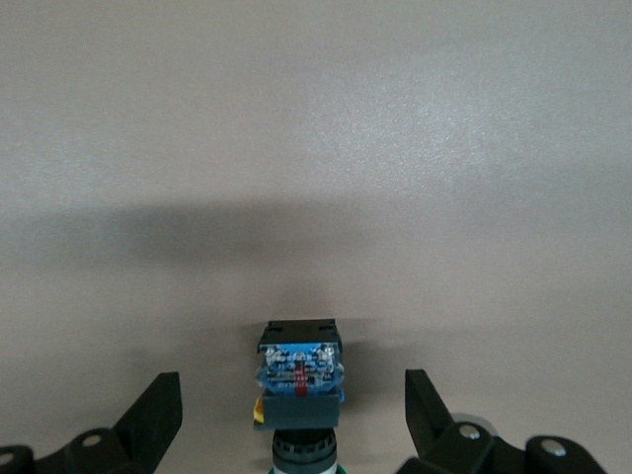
the point at (145, 246) z-depth	6.9 inches
the point at (138, 80) → the point at (155, 400) length	5.1 inches
button (x, y)	(298, 379)
